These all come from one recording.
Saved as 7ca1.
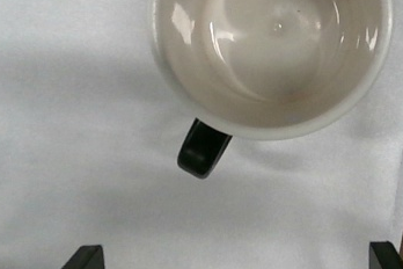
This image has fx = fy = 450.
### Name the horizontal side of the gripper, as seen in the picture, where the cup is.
right

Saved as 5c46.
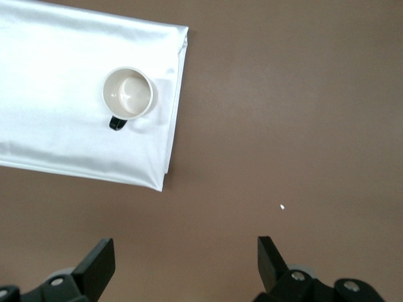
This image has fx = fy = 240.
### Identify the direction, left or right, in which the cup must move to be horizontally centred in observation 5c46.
right

